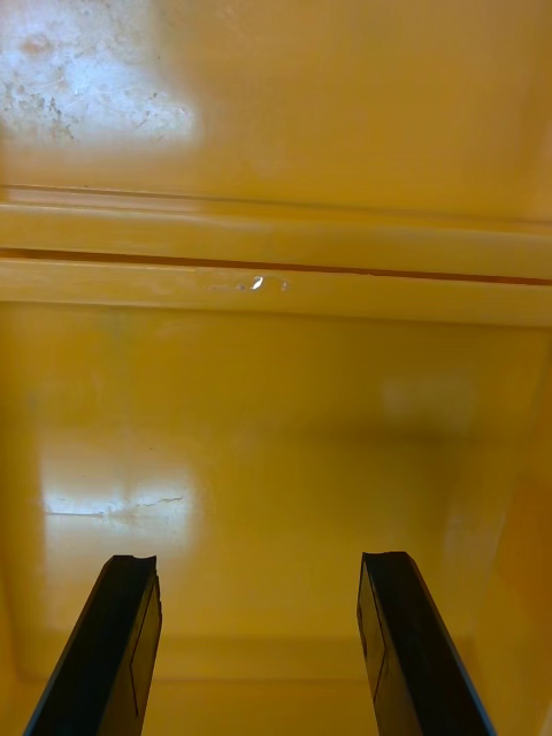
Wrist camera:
<question>Estimate, in the real 3D scene, the distance from the yellow bin located at (277, 460) to the surface at (269, 117). [mm]</question>
<answer>171</answer>
<question>From this vantage point, how far off is the surface at (198, 665), in mm?</question>
<answer>300</answer>
<question>Work out whether the surface at (160, 18) or the yellow bin located at (277, 460) is the more distant one.</question>
<answer>yellow bin located at (277, 460)</answer>
<question>the depth at the surface at (421, 566), in mm?</question>
<answer>278</answer>
<question>Along the viewing direction, how far away is the surface at (403, 439), in mm?</question>
<answer>249</answer>
